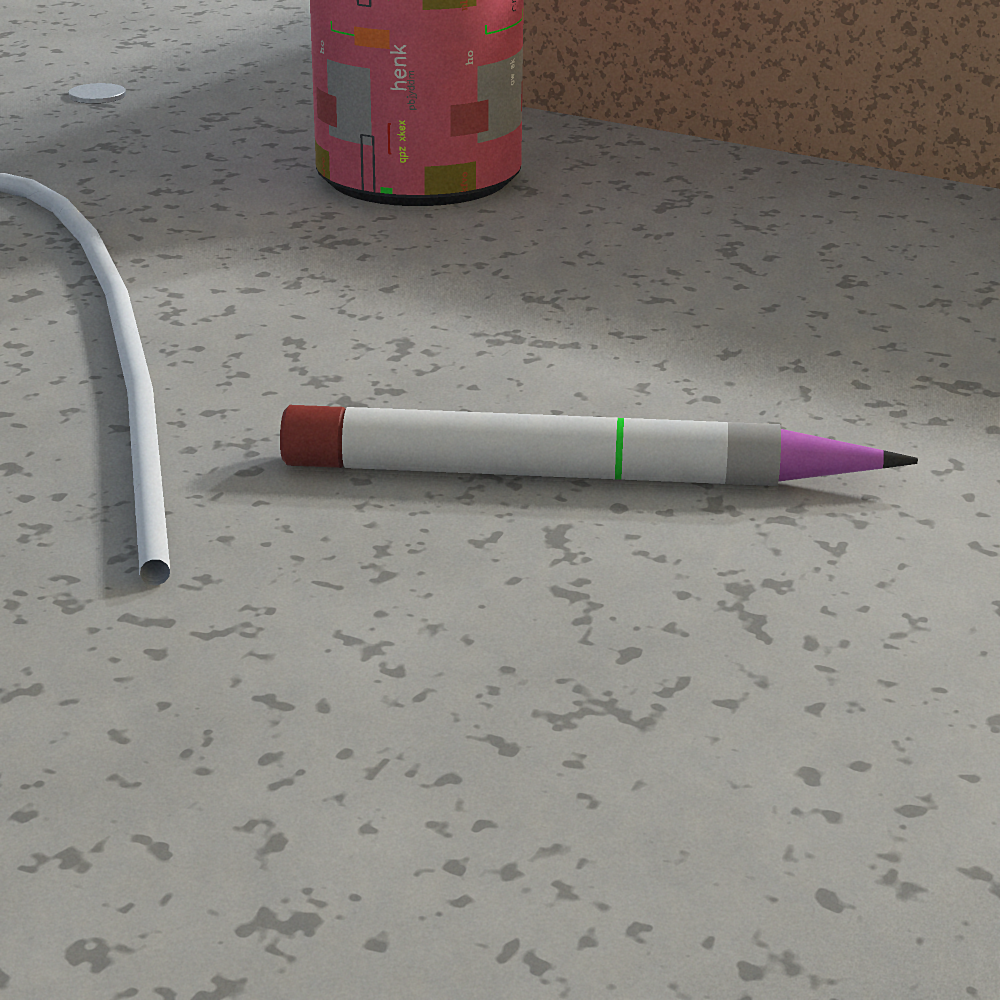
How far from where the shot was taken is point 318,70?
605mm

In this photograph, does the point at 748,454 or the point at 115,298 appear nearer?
the point at 748,454

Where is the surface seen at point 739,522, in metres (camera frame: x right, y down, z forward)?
(0.052, 0.005, 0.422)

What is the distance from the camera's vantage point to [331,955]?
11.66 inches

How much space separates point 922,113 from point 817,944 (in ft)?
1.294

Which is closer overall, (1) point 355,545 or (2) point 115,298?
(1) point 355,545

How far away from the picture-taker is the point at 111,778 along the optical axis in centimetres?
33.7

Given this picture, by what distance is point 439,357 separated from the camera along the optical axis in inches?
19.77

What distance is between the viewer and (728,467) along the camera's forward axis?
431 millimetres

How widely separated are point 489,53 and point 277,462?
7.80 inches

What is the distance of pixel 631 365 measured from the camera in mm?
498

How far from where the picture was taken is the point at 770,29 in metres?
0.648

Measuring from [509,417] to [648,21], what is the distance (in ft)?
0.915

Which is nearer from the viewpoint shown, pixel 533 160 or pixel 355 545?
pixel 355 545

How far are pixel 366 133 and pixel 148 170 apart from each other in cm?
8.5

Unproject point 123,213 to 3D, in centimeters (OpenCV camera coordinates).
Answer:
(-11.5, -8.8, 60.1)

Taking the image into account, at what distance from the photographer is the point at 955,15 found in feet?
2.015

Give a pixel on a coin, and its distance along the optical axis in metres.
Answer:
(97, 93), 0.713 metres
